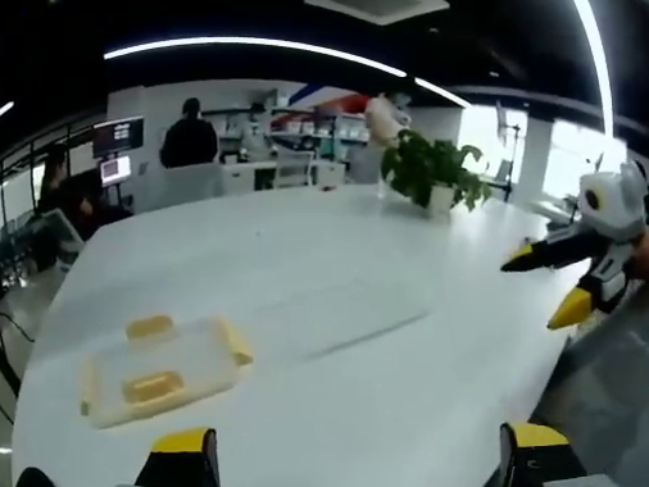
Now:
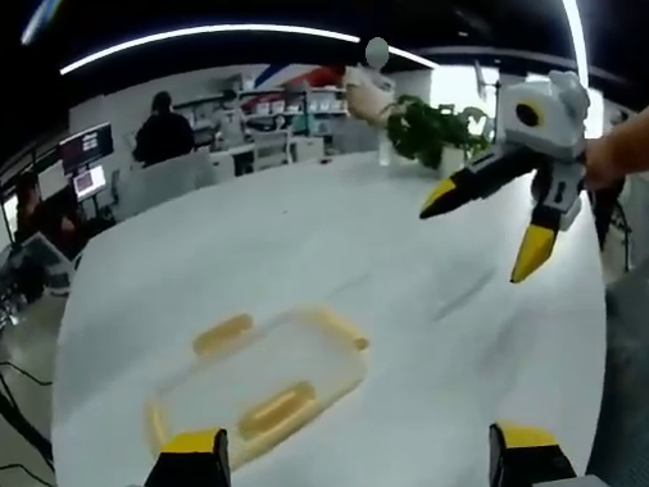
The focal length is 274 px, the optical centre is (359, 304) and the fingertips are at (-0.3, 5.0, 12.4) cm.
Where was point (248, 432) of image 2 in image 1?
[130, 397]
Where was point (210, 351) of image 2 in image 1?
[139, 339]
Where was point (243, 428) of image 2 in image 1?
[126, 393]
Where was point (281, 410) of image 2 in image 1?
[155, 388]
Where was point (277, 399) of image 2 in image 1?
[152, 378]
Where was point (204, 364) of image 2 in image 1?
[133, 348]
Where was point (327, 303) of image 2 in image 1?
[241, 319]
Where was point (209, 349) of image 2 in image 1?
[139, 337]
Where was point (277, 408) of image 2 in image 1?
[151, 385]
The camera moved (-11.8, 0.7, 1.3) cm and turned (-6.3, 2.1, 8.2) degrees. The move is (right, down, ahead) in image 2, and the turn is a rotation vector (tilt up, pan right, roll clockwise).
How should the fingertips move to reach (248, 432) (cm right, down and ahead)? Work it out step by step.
Match in image 1: (130, 397)
Lens distortion: too large to triangulate
Estimated depth ≈ 15.2 cm
Right of the camera ≈ -7.2 cm
Down from the camera ≈ 8.3 cm
From the fingertips = (right, down, depth) - fingertips = (-7.2, 8.3, 15.2) - (-0.3, 5.0, 12.4) = (-6.9, 3.3, 2.8) cm
Would closing now pinch that exact spot? no
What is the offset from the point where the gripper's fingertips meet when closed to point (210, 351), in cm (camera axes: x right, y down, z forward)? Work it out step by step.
Match in image 1: (139, 339)
Lens distortion: too large to triangulate
Estimated depth ≈ 22.8 cm
Right of the camera ≈ -14.0 cm
Down from the camera ≈ 4.5 cm
From the fingertips = (right, down, depth) - fingertips = (-14.0, 4.5, 22.8) - (-0.3, 5.0, 12.4) = (-13.7, -0.5, 10.4) cm
Would closing now pinch that exact spot? no
